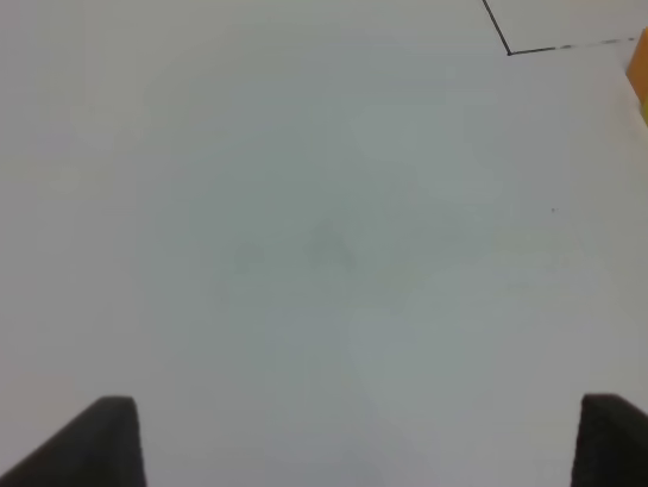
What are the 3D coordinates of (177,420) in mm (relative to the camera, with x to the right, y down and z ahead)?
(-75, 90, 374)

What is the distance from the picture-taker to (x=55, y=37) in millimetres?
557

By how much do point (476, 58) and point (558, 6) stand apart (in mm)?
90

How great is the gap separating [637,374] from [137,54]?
40.2 cm

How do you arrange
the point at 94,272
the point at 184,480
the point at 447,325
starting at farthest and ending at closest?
the point at 94,272 > the point at 447,325 > the point at 184,480

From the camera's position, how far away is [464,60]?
524 millimetres

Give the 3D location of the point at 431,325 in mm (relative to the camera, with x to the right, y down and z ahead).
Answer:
(59, 46, 400)

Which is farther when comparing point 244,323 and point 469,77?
point 469,77

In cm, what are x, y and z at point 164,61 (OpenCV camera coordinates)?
(-11.7, -13.4, 53.6)

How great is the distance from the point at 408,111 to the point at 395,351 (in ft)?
0.605

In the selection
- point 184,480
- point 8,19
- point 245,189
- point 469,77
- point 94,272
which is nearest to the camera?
point 184,480

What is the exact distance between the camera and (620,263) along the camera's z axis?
0.418m

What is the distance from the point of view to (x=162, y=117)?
50.3 centimetres

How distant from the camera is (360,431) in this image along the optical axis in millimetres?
367

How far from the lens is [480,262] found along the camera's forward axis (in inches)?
16.65

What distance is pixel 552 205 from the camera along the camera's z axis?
44.5cm

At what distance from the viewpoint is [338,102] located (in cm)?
50.5

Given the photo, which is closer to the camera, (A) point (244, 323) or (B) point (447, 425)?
(B) point (447, 425)

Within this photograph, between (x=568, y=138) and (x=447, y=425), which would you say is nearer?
(x=447, y=425)

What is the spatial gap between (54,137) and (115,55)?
8.7cm

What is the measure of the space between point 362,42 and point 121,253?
0.786 ft

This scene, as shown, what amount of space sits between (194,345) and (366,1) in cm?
31.6

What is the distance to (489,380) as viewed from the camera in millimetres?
380
